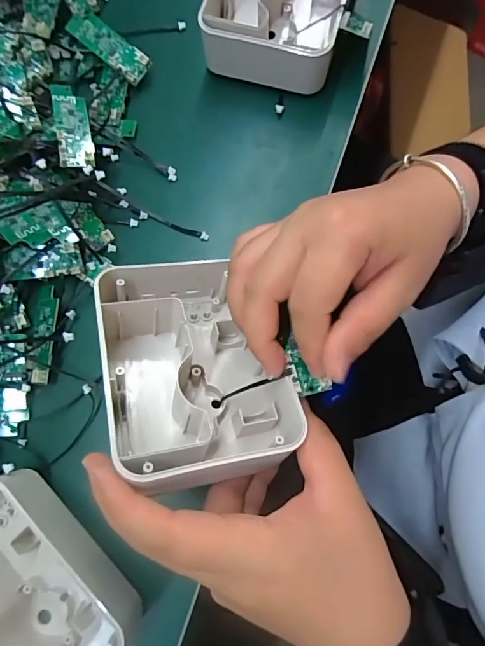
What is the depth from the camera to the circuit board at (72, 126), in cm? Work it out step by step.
Edges: (67, 86), (78, 167)
Actual span across the view ≈ 5.8 cm
Span in the image = sqrt((78 - 67)^2 + (167 - 86)^2) = 82 px
Focal length ≈ 430 px
Distance = focal length * actual span / span in the image = 430 * 5.8 / 82 = 30.4 cm
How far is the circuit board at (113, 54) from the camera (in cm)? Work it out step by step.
Edges: (72, 15), (145, 75)
Actual span across the view ≈ 7.4 cm
Span in the image = sqrt((145 - 72)^2 + (75 - 15)^2) = 94 px
Distance = focal length * actual span / span in the image = 430 * 7.4 / 94 = 33.9 cm
